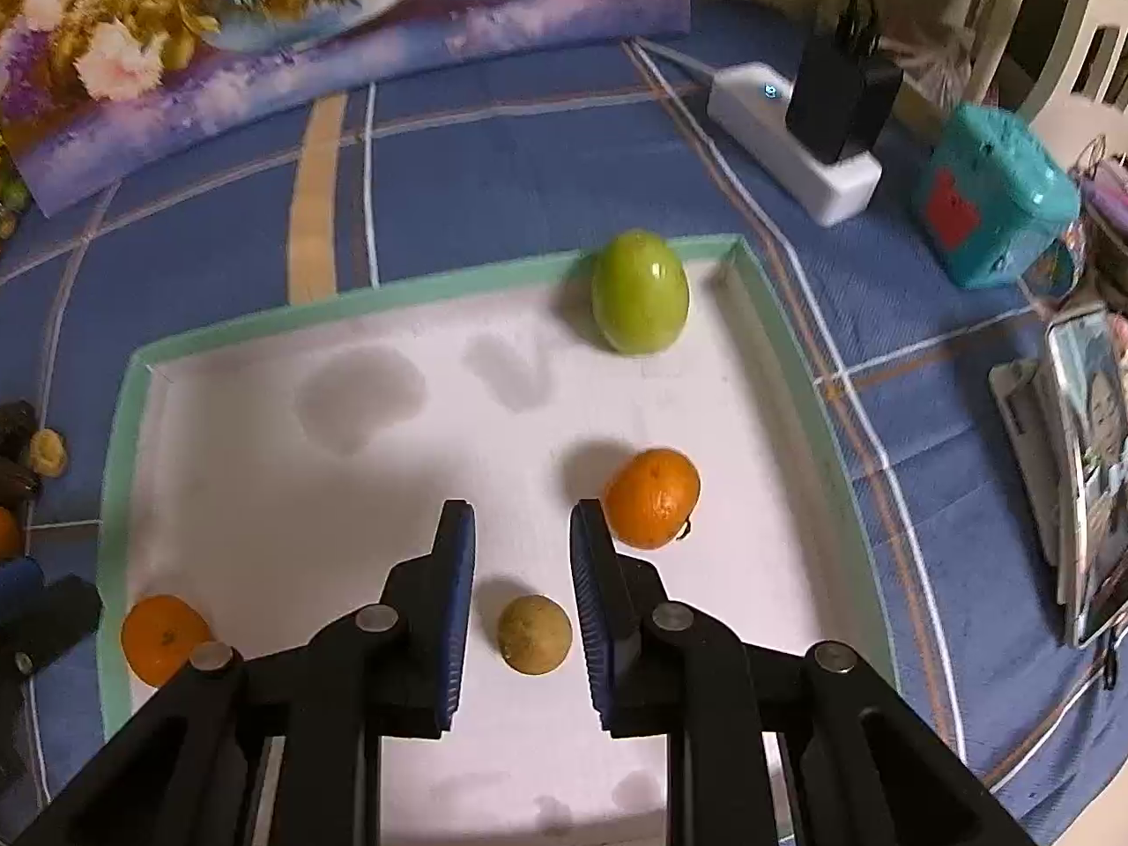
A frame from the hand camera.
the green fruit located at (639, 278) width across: 0.036 m.
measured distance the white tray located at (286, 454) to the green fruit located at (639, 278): 0.161 m.
